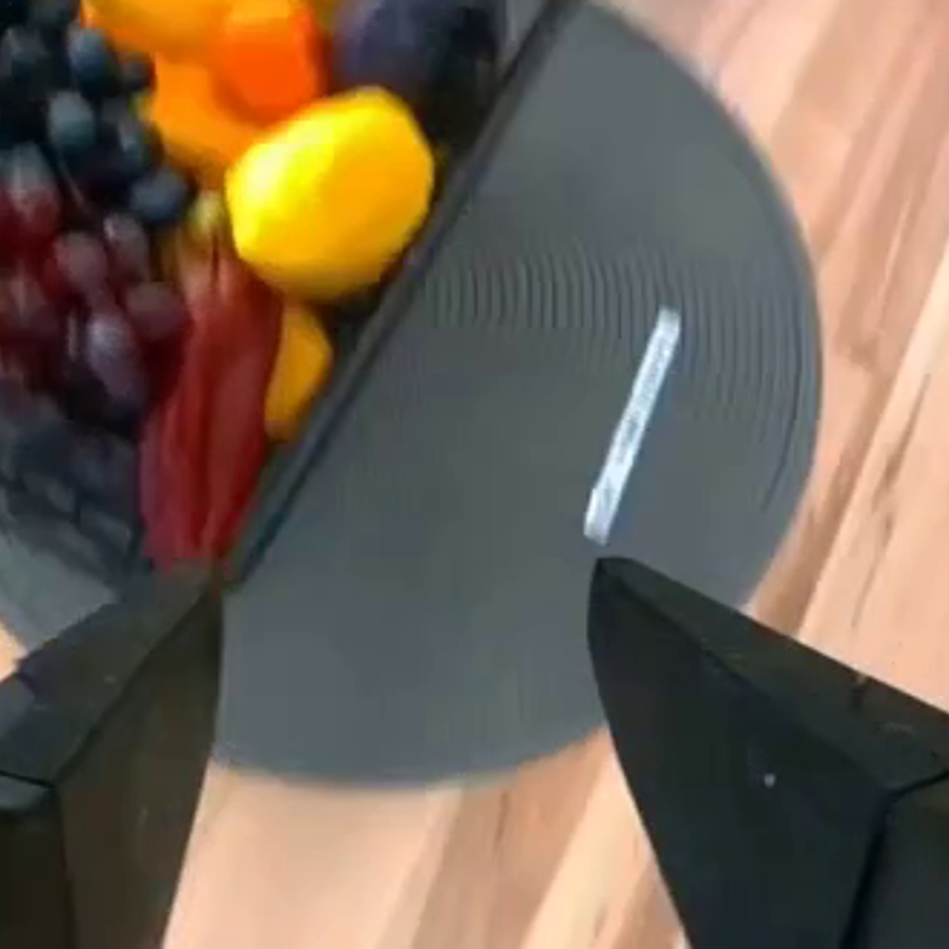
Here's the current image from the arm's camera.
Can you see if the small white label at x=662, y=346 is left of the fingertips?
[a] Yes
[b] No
[b]
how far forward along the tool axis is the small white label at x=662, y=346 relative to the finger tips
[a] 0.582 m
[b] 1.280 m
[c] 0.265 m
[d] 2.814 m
[c]
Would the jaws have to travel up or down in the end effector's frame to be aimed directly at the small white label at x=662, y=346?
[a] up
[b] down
[b]
